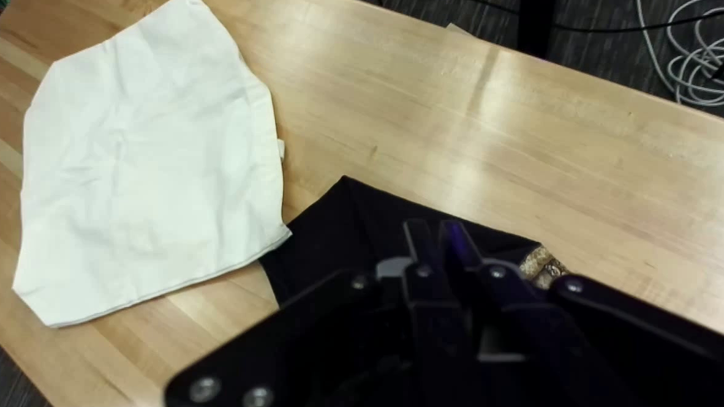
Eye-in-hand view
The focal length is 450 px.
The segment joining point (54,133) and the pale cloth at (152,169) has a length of 8 inches.
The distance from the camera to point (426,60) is 19 inches.
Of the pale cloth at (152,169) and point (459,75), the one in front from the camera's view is point (459,75).
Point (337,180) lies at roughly 19 inches from the camera.
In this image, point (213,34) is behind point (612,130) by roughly 7 inches.
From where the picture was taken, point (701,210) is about 15 inches away.
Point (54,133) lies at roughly 25 inches from the camera.
